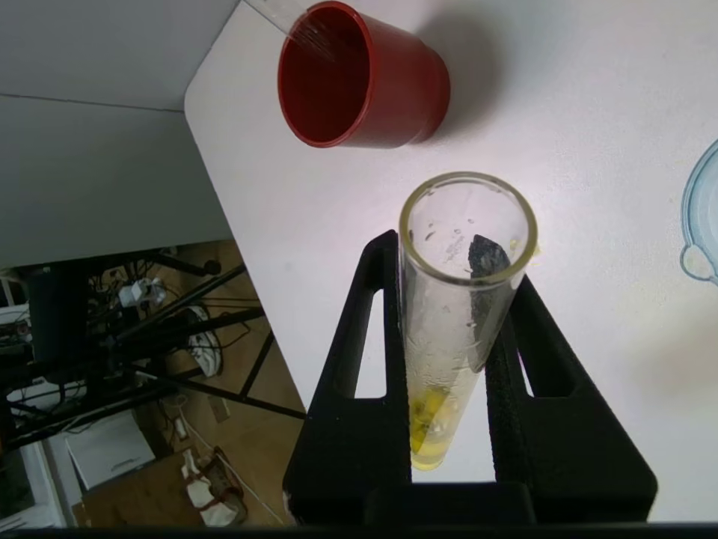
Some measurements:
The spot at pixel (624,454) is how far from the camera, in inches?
approx. 2.7 inches
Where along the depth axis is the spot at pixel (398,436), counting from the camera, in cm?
approx. 7.6 centimetres
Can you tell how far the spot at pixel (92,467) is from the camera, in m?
approx. 2.320 metres
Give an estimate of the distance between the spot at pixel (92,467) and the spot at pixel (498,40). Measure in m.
approx. 2.630 metres
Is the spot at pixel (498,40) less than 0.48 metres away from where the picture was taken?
yes
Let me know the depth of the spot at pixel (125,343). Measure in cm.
approx. 130.8 centimetres
